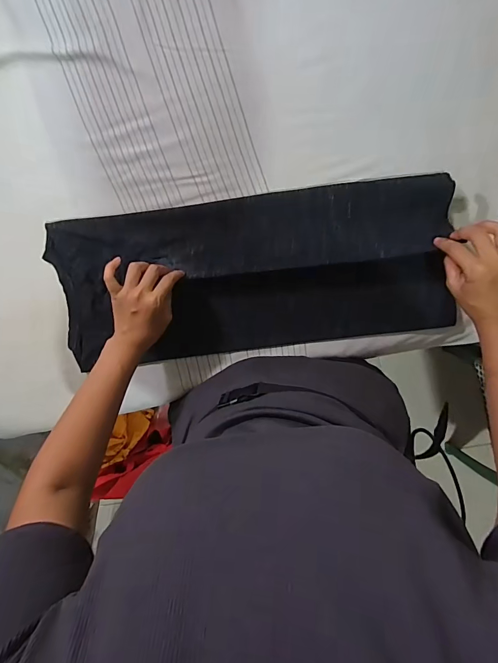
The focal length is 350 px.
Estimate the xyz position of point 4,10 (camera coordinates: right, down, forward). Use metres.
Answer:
(-0.346, -0.456, 0.501)

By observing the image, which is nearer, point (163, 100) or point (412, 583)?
point (412, 583)

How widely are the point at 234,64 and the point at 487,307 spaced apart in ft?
1.554

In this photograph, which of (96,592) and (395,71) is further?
(395,71)

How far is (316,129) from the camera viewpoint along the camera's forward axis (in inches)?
20.67

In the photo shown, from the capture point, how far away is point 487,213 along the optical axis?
53.9 centimetres

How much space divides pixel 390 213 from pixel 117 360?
45.5 cm

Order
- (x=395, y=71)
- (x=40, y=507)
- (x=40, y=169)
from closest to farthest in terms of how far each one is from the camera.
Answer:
(x=40, y=507)
(x=395, y=71)
(x=40, y=169)

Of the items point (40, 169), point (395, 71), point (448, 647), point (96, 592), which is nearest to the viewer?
point (448, 647)

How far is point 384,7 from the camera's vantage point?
0.475m

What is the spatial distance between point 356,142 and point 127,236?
38.5 cm

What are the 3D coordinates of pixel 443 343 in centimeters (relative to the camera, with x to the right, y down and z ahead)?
(33.5, 2.0, 60.7)

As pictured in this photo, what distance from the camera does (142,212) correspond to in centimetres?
56.1

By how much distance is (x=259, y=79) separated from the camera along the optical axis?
501mm

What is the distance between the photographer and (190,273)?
56.2 cm

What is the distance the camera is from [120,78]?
507mm

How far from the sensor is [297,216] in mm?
544

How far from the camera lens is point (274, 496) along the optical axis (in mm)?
244

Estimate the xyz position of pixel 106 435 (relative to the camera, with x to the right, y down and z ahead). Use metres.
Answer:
(-0.187, 0.137, 0.465)

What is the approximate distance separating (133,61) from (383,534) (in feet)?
2.052

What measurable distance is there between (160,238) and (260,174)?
18.6 cm

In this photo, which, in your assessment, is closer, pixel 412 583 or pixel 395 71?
pixel 412 583

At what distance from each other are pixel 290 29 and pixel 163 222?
0.319 meters
